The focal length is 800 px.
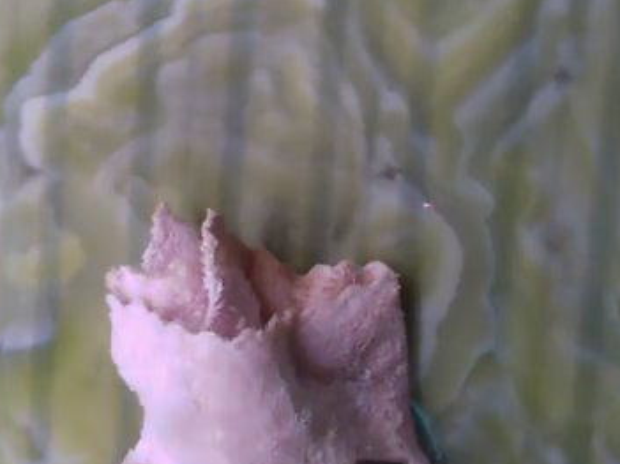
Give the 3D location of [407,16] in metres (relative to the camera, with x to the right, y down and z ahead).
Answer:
(0.041, -0.091, 0.343)

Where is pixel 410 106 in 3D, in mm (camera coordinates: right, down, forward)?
(43, -54, 348)

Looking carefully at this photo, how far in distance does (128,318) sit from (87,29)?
0.14 metres

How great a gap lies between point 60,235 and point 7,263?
27 millimetres

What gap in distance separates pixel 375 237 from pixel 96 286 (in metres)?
0.13

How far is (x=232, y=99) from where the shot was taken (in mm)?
344

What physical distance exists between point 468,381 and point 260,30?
0.592ft

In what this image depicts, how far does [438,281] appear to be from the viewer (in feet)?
1.17

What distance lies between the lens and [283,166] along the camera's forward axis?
13.71 inches

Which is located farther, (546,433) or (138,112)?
(546,433)

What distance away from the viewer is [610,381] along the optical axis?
0.36 m

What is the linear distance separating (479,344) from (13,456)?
0.714 feet

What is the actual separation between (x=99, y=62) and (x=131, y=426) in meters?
0.16

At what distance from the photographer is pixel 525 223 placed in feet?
1.17

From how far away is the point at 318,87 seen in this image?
34.5cm

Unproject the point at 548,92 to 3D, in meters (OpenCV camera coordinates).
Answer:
(0.102, -0.060, 0.349)

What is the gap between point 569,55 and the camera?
0.35 m

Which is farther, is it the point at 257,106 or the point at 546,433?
the point at 546,433

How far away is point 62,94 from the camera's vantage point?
34.1 cm

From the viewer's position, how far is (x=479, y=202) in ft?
1.16
